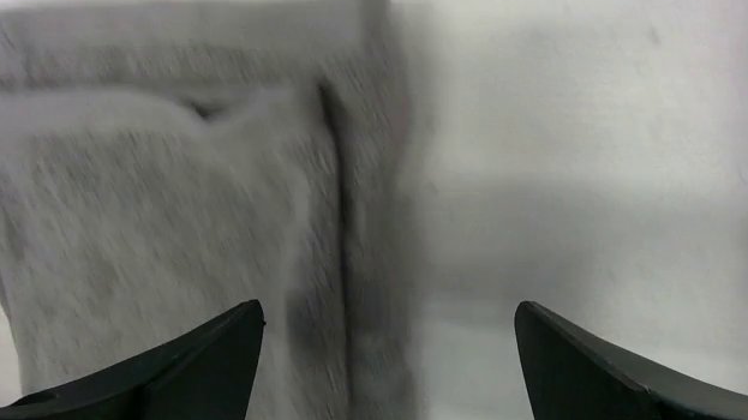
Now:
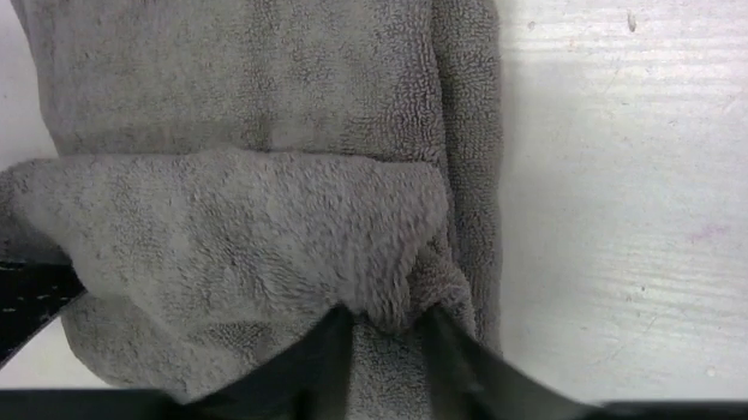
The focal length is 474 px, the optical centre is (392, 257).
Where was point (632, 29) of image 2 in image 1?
hidden
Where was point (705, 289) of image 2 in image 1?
out of view
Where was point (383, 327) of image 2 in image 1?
out of view
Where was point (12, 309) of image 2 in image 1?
moved
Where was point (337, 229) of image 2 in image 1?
out of view
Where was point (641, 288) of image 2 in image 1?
out of view
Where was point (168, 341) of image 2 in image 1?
out of view
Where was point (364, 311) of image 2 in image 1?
out of view
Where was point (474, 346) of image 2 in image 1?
on the gripper
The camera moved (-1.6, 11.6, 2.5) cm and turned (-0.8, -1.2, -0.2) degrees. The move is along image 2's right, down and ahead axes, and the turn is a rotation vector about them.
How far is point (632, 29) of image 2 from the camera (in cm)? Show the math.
In image 1: hidden, so can't triangulate
Depth by eye ~ 14.6 cm
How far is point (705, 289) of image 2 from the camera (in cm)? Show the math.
In image 1: out of view, so can't triangulate
Depth by eye ~ 16.3 cm
